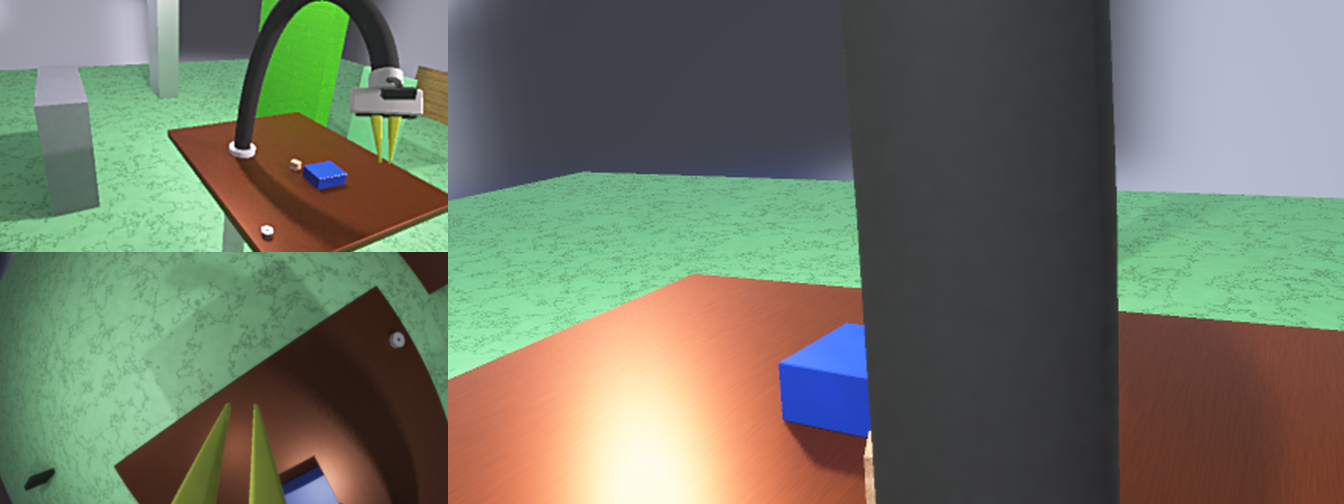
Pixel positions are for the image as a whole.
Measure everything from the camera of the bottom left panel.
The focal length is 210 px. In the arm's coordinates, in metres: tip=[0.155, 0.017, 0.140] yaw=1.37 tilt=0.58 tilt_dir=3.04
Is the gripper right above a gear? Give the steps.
Gear: pixel (396, 340)
Spot straight below the gripper: (256, 395)
Gap right in the picture ≈ 0.241 m
Gap up in the picture ≈ 0.102 m
Picture right, in the arm's axes = (cos(yaw), sin(yaw)) = (cos(1.37), sin(1.37)) = (0.199, 0.980)
Picture up, in the arm's axes = (-sin(yaw), cos(yaw)) = (-0.980, 0.199)
Move = gap right × picture right + gap up × picture up = 0.241 × (0.199, 0.980) + 0.102 × (-0.980, 0.199) = (-0.052, 0.256) m
New position = tip + move = (0.155, 0.017) + (-0.052, 0.256) = (0.103, 0.273) m
Distance to move = √((-0.052)² + 0.256²) = 0.261 m
Lined up (within 0.02 m)? 0.261 ≥ 0.02, so no
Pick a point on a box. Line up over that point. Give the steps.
Box: pixel (310, 498)
Spot straight below the gripper: (256, 395)
Gap right in the picture ≈ 0.093 m
Gap up in the picture ≈ -0.158 m
Picture right, in the arm's axes = (cos(yaw), sin(yaw)) = (cos(1.37), sin(1.37)) = (0.199, 0.980)
Picture up, in the arm's axes = (-sin(yaw), cos(yaw)) = (-0.980, 0.199)
Move = gap right × picture right + gap up × picture up = 0.093 × (0.199, 0.980) + (-0.158) × (-0.980, 0.199) = (0.173, 0.060) m
New position = tip + move = (0.155, 0.017) + (0.173, 0.060) = (0.328, 0.077) m
Distance to move = √(0.173² + 0.060²) = 0.183 m
Already lined up (within 0.02 m)? 0.183 ≥ 0.02, so no
